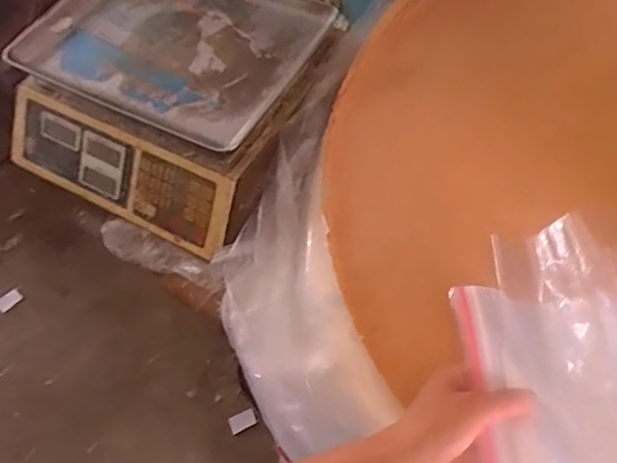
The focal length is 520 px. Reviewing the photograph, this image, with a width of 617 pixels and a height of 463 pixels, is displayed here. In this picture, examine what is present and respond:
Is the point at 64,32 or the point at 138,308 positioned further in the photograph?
the point at 138,308

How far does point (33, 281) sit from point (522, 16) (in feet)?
3.72

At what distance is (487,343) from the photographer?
382 mm

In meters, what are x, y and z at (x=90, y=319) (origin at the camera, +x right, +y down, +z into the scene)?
(-0.443, 0.195, 1.166)

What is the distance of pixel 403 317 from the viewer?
0.45 metres

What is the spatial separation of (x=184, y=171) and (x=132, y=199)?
0.08m

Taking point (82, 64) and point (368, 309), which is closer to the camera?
point (368, 309)

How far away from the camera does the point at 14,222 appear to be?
139.4 centimetres

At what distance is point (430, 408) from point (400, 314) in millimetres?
124

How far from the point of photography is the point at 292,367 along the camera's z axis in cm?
49.0

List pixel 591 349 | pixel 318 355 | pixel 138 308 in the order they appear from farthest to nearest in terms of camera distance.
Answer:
pixel 138 308 → pixel 318 355 → pixel 591 349

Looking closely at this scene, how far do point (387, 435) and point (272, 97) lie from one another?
1.334ft

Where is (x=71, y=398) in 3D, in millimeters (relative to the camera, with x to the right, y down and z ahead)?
(-448, 330, 1063)

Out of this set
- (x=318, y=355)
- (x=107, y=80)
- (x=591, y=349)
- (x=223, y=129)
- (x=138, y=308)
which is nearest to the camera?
(x=591, y=349)

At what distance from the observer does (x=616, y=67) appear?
0.57 metres

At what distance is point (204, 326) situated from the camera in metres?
1.11

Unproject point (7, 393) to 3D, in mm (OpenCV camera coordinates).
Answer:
(-583, 332, 1113)

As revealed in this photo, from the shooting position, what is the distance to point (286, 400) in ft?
1.56

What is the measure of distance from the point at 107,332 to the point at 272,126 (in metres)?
0.72

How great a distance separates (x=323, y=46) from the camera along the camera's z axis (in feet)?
2.12

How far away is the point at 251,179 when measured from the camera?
0.60m

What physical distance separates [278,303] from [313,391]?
0.10m
